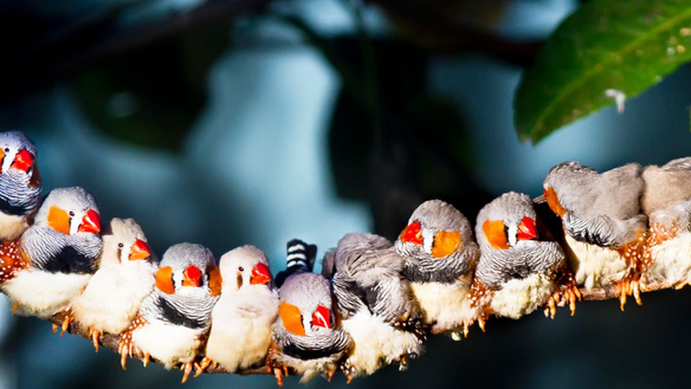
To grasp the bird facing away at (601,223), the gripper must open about 40 millimetres.
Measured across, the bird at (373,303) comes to 37 millimetres.
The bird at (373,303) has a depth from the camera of 514 millimetres.
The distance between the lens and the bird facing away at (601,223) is 514 millimetres.
